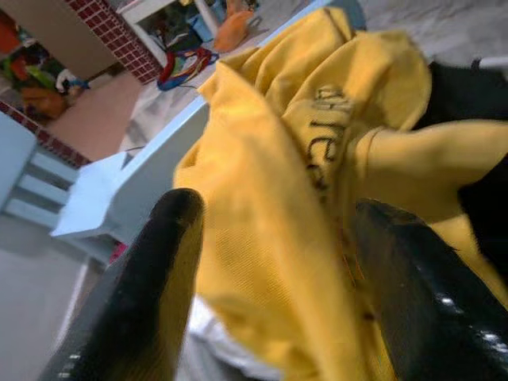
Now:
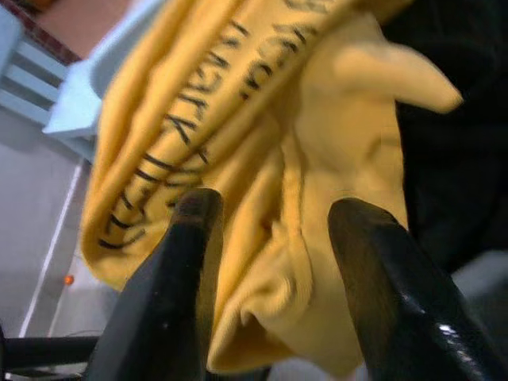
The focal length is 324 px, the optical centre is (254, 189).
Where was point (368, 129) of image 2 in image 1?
hidden
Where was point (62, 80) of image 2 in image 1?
[72, 183]
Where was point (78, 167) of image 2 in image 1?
[84, 265]
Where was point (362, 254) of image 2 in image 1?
on the gripper
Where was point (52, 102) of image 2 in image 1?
[62, 205]
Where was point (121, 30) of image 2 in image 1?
[144, 156]
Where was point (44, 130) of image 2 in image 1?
[52, 233]
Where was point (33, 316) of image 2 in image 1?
out of view
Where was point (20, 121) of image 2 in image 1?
[29, 227]
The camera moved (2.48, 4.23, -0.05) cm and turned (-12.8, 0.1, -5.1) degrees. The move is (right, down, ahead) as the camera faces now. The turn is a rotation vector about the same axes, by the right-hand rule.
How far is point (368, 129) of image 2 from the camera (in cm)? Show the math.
Match in image 1: hidden, so can't triangulate
Depth by eye: about 17.7 cm
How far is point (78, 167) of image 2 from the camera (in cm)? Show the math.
Match in image 1: (84, 265)
Lens distortion: small
Without the rotation = (84, 265) rotated by (12.8, -0.1, 5.1) degrees = (84, 176)
Parallax in y = 176 - 167 = 9 px, too small to triangulate
Depth by eye: about 118.1 cm
